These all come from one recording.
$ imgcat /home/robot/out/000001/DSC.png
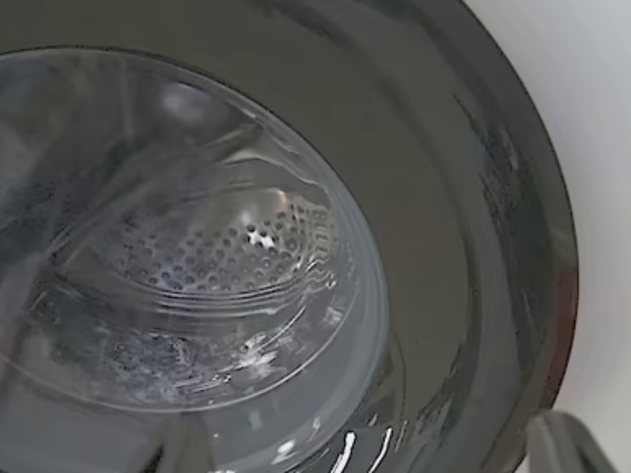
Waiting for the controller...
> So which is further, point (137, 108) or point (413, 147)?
Point (137, 108).
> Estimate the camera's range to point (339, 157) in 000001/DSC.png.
38.5cm.
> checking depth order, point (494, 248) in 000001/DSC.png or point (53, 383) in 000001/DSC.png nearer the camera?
Point (494, 248) in 000001/DSC.png.
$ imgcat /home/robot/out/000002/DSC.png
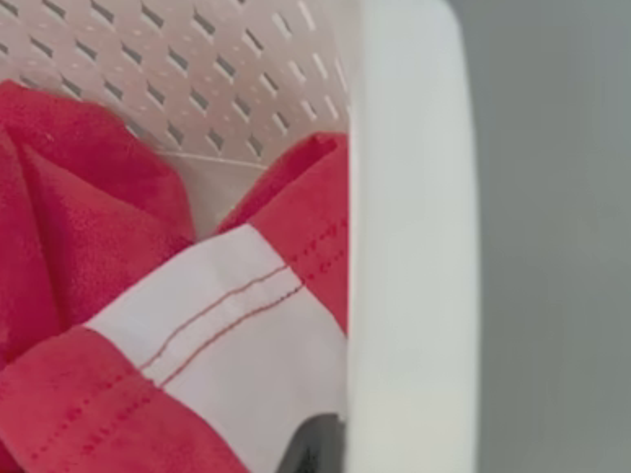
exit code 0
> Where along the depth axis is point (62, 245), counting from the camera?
17.3cm.
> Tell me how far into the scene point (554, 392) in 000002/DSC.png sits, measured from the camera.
21.1cm.
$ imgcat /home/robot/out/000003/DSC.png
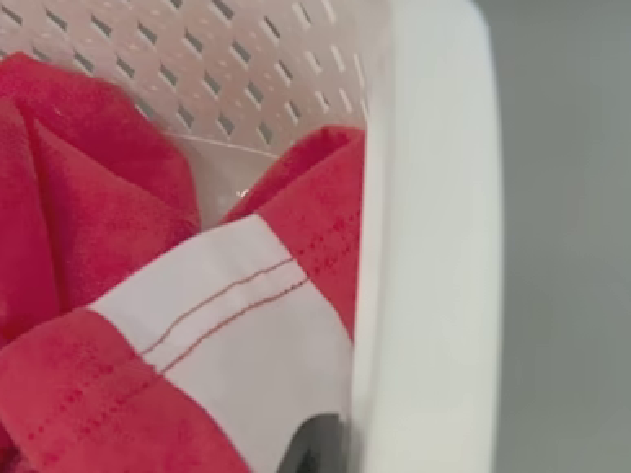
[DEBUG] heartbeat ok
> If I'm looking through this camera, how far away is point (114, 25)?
17.1cm.
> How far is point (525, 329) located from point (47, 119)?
13.1cm.
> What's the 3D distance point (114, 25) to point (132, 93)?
2.3cm.
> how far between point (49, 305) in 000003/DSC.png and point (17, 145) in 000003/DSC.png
3.5cm.
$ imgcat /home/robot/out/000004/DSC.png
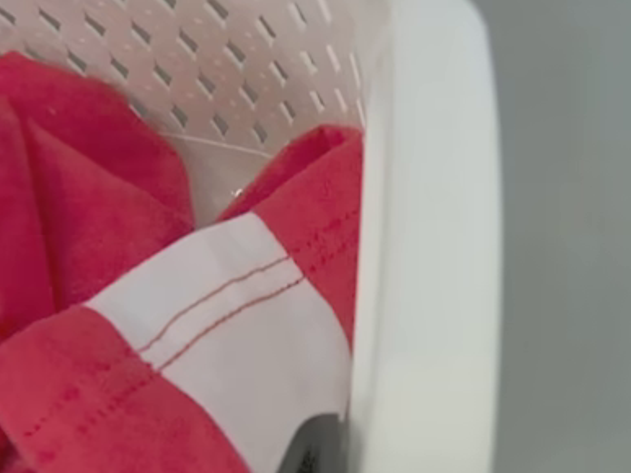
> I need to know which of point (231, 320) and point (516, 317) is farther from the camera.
Point (516, 317).
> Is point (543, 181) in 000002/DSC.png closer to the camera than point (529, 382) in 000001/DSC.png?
Yes.
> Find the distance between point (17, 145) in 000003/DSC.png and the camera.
17.2cm.
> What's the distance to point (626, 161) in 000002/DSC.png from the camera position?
21.9cm.
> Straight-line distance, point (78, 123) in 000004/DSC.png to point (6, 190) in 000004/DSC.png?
3.2cm.
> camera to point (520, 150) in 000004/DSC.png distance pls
22.5cm.
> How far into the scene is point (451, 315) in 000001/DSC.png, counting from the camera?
42.5cm.
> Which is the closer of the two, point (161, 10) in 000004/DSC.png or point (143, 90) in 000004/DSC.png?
Point (161, 10) in 000004/DSC.png.
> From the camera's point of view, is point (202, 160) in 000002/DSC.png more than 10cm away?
Yes.
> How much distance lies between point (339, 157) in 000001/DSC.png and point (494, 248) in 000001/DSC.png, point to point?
9.1cm.
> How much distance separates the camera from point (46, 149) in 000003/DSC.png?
18.0cm.
